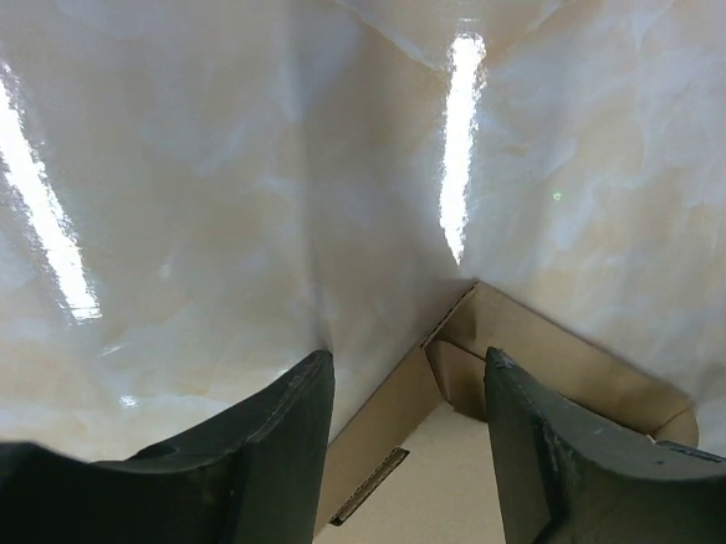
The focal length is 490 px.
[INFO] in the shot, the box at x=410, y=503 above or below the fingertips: below
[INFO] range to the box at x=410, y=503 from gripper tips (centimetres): 4.8
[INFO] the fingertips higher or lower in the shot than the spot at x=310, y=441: higher
